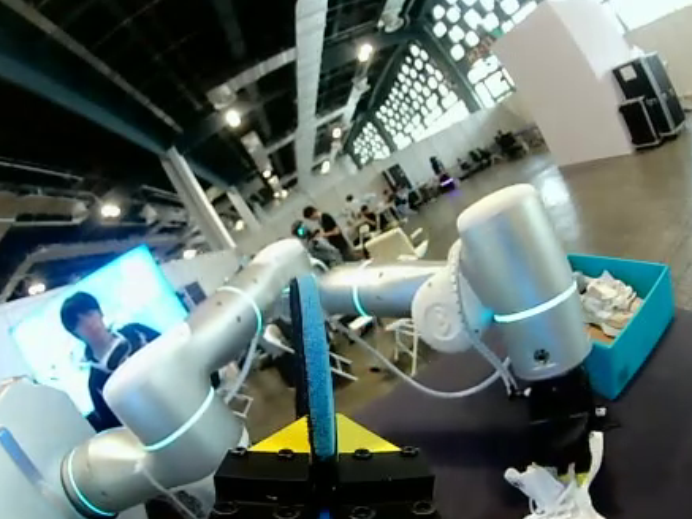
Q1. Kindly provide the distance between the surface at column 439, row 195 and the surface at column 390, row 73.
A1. 3.50 m.

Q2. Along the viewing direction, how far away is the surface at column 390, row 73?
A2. 7.79 m.

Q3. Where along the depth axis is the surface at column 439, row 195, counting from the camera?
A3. 8.11 m.

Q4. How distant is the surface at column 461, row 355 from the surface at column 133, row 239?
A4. 7.59 m.

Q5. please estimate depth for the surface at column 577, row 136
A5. 4.56 m.

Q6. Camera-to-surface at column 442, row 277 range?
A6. 0.34 m.

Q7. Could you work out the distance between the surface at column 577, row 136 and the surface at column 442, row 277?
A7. 6.23 m.

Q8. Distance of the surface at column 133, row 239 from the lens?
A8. 6.47 m.

